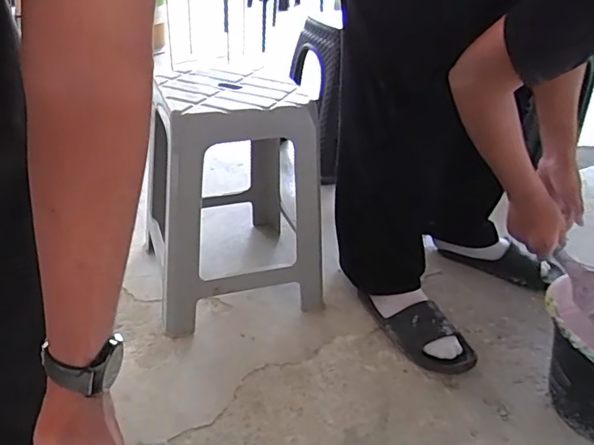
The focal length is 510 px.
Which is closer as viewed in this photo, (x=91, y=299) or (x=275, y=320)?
(x=91, y=299)

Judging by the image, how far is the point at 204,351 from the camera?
3.334 feet

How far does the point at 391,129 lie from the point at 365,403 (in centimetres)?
50.2

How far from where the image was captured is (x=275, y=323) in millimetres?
1103

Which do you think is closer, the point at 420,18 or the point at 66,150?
the point at 66,150

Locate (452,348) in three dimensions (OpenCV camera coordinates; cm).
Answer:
(29.7, 24.5, 106.1)

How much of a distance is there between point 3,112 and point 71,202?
0.987 ft

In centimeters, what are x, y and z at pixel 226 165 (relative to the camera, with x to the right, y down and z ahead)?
(-23.8, -19.0, 167.1)

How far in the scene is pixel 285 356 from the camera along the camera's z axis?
1045mm

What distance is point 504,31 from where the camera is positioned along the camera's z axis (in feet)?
2.50

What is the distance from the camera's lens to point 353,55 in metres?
0.99

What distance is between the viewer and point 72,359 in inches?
15.04

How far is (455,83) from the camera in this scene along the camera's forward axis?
2.841 feet

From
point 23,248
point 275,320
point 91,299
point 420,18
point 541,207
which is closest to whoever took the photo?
point 91,299

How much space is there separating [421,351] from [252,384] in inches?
13.23

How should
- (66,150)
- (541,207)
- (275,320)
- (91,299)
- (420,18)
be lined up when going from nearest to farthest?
(66,150) → (91,299) → (420,18) → (541,207) → (275,320)

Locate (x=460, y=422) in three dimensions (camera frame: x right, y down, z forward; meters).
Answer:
(0.285, 0.355, 0.969)

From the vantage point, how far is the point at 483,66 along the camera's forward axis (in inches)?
32.01

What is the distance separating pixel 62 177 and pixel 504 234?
1.20m

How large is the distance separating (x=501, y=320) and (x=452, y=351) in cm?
21.8

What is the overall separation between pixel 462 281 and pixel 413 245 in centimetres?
37.3

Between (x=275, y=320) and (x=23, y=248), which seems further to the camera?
(x=275, y=320)

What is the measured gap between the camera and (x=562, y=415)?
1012 mm
